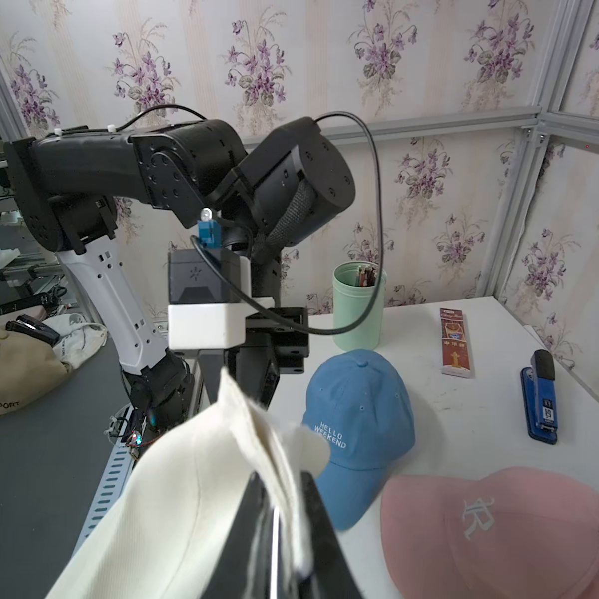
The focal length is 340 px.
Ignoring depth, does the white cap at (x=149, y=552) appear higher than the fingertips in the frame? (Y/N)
N.

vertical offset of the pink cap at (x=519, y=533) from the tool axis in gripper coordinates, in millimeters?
It's 275 mm down.

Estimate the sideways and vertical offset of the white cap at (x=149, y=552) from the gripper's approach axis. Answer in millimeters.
Go 46 mm left and 44 mm down.

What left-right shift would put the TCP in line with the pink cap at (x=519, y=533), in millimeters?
It comes to 254 mm right.

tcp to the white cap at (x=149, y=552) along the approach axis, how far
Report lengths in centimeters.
About 0.8 cm.

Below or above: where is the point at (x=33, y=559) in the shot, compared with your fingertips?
In the shot, the point at (x=33, y=559) is below the fingertips.

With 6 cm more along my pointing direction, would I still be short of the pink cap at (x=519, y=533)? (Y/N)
Y

